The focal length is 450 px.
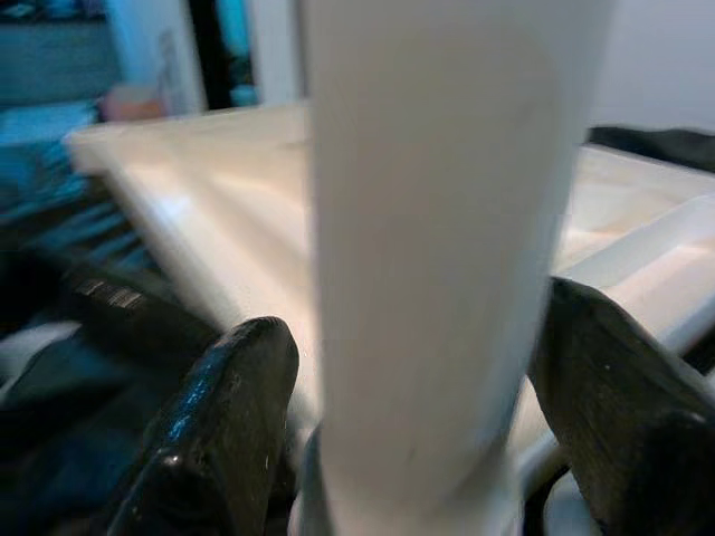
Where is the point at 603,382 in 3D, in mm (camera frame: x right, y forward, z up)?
(36, 66, -18)

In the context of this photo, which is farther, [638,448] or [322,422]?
[322,422]

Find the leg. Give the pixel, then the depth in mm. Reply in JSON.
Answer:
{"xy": [447, 223], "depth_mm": 60}

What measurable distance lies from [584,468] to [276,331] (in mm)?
57

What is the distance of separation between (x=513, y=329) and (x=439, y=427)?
2.0 centimetres

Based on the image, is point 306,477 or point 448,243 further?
point 306,477

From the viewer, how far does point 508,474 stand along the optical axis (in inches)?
3.38

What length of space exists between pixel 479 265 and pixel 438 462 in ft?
0.12

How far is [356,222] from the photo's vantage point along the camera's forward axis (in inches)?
2.44

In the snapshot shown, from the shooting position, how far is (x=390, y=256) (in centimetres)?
6.1

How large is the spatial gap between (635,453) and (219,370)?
0.06 meters

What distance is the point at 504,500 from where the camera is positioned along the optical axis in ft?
0.27

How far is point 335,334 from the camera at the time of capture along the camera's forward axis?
7.2 centimetres

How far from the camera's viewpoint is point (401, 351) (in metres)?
0.07

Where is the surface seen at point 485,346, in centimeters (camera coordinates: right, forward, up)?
(2.0, 7.2, -1.3)

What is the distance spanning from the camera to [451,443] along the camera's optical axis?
75mm

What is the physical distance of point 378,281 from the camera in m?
0.06
